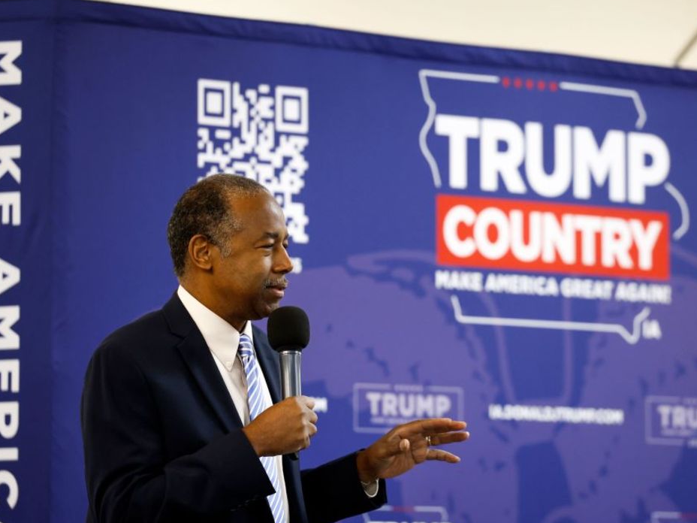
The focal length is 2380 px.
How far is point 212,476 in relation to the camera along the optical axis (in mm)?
4146

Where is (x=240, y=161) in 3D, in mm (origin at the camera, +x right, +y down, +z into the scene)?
(-382, -353, 8431)

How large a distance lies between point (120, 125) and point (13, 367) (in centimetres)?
98

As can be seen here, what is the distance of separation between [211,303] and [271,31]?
4.02 m

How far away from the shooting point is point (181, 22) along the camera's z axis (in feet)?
27.7

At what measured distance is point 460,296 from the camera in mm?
8894

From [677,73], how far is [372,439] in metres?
2.34

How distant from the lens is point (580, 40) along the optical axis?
33.2ft

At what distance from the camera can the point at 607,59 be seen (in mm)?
9604

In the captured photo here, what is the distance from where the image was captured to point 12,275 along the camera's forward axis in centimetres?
779

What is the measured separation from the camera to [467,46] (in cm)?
921

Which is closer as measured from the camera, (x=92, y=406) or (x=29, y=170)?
(x=92, y=406)

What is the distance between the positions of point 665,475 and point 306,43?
2.17m

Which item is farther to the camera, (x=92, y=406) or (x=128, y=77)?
(x=128, y=77)

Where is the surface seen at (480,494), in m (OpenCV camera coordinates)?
(0.48, 0.85, 8.69)

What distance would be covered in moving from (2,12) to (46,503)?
5.58ft

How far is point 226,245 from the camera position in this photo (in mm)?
4765

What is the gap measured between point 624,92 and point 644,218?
0.54m

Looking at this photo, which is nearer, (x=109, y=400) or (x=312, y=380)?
(x=109, y=400)

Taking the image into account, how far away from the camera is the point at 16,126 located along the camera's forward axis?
7945mm

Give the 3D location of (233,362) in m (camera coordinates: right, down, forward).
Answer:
(-0.23, 0.20, 4.73)
